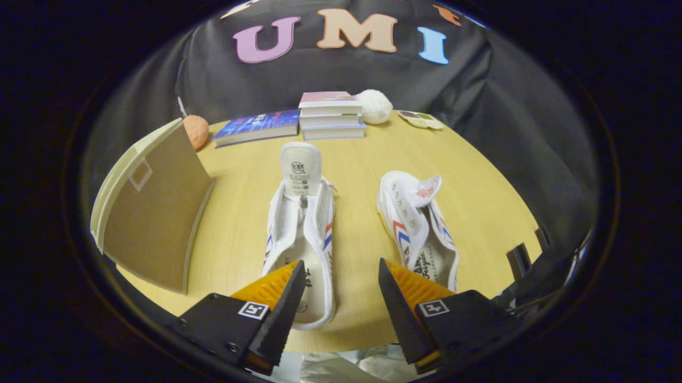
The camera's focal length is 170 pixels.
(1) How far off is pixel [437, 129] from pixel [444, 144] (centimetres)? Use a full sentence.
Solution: The actual distance between pixel [444, 144] and pixel [437, 129] is close to 16.3 cm.
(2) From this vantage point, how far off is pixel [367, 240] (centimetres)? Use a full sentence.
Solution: Along the camera's viewing axis, pixel [367, 240] is 22.7 cm out.
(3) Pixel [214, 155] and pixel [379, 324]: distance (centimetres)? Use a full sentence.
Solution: Pixel [214, 155] and pixel [379, 324] are 55.4 cm apart.
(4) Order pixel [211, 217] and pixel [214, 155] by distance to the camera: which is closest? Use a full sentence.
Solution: Of pixel [211, 217] and pixel [214, 155], the shallower in depth is pixel [211, 217].
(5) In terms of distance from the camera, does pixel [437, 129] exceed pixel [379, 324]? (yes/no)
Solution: yes
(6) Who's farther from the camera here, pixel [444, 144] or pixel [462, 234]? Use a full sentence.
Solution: Given pixel [444, 144] and pixel [462, 234], the farther one from the lens is pixel [444, 144].
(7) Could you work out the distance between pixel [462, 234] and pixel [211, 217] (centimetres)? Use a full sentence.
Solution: As the crow flies, pixel [462, 234] to pixel [211, 217] is 42.6 cm.
